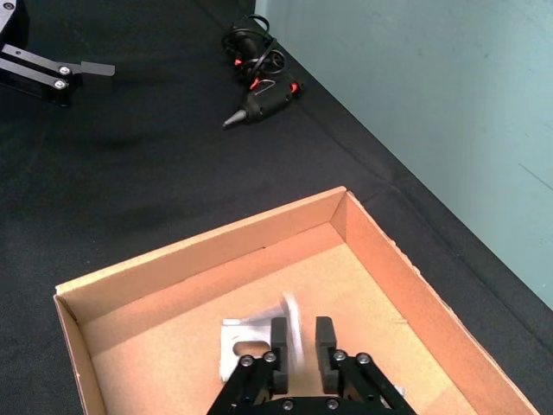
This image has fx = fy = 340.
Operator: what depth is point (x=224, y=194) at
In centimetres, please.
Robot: 28.5 centimetres
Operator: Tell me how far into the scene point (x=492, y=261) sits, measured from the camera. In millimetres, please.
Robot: 303 millimetres
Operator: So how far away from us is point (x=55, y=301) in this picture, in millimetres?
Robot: 169 millimetres
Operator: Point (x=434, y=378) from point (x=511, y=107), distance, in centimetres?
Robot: 44.6 centimetres
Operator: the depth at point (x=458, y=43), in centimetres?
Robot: 53.3 centimetres
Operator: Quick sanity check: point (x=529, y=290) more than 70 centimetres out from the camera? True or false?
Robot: false
